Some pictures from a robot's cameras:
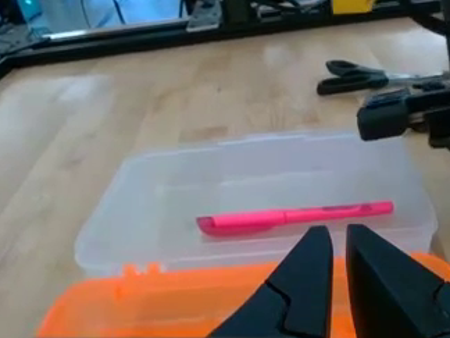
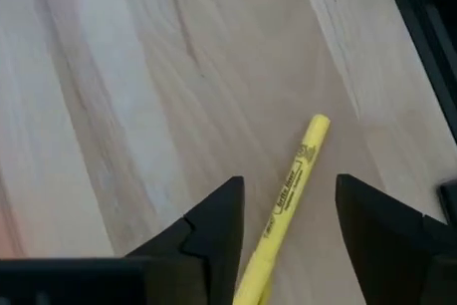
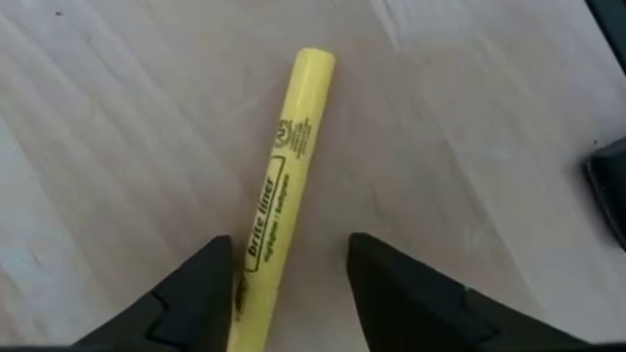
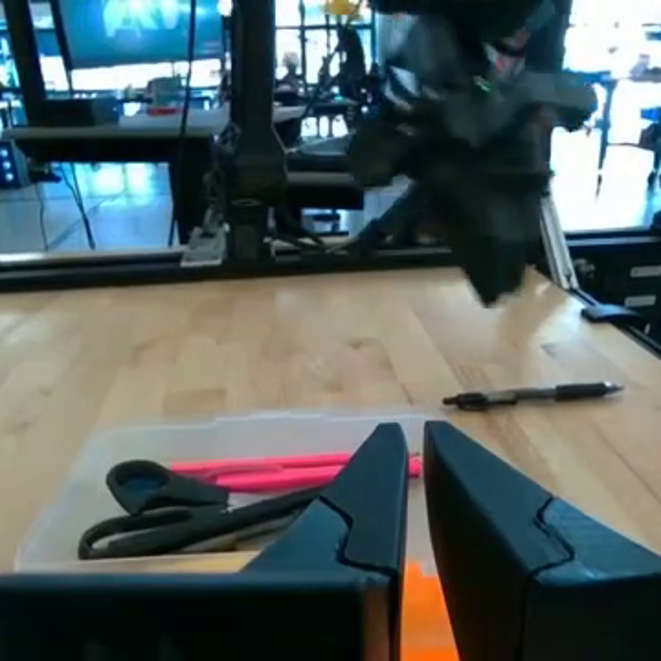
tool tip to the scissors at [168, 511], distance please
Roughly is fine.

246 mm.

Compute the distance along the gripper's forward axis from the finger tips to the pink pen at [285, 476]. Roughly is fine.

197 mm.

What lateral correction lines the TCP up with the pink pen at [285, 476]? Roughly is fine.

Left by 50 mm.

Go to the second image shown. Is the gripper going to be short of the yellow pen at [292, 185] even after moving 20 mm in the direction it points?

Yes.

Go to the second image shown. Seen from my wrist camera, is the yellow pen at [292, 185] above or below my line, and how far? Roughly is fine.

Down by 20 mm.

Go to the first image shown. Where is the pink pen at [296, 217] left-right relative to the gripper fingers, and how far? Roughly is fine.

Left by 8 mm.

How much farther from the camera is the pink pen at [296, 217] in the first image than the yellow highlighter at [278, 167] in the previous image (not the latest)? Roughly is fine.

222 mm.

